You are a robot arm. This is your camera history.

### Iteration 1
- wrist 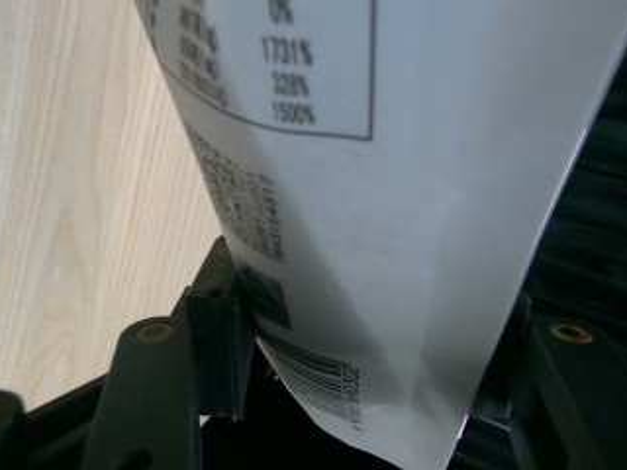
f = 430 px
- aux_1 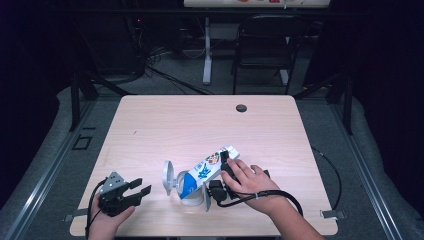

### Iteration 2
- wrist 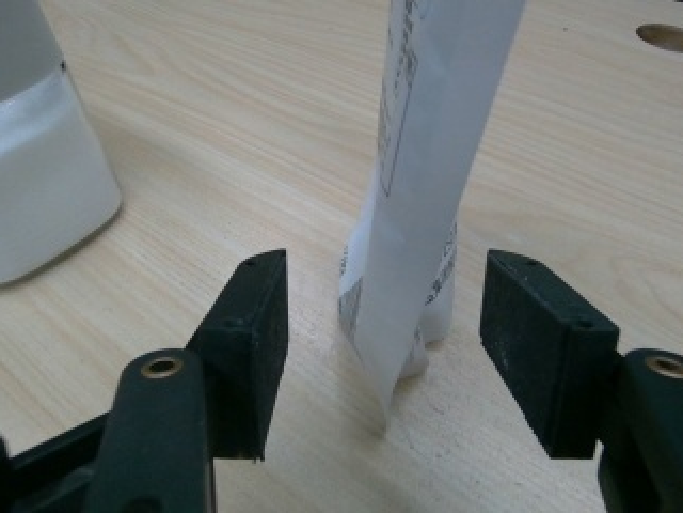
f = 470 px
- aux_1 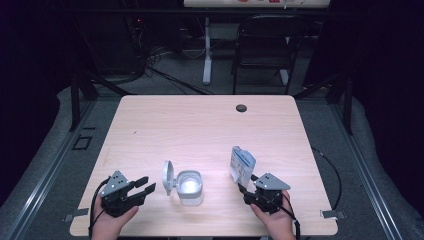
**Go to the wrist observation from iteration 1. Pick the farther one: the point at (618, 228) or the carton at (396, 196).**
the point at (618, 228)

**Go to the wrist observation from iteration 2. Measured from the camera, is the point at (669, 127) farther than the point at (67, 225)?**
yes

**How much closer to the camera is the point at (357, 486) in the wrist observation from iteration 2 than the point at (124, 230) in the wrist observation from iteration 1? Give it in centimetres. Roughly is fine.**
12 cm

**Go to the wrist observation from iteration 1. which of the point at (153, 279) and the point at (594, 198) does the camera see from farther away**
the point at (594, 198)

